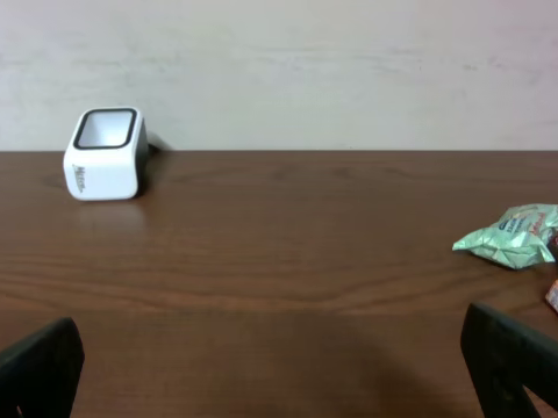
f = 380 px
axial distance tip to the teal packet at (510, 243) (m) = 0.231
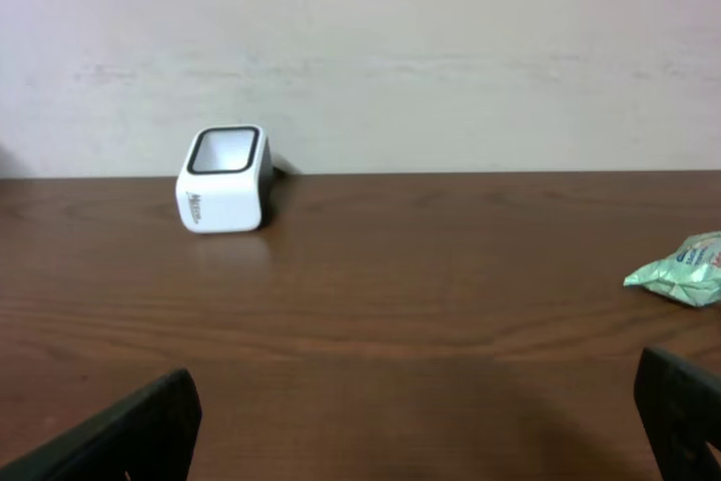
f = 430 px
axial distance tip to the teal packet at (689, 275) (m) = 0.233
